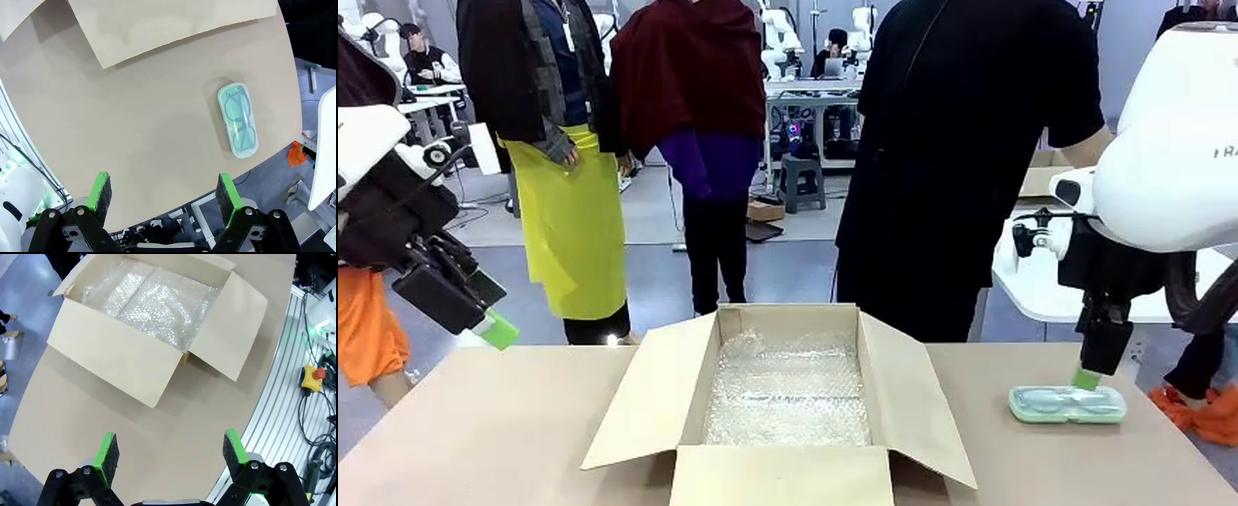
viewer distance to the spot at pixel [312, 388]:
54.2 cm
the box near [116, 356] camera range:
38.8 cm
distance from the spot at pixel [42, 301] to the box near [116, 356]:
191.1 cm
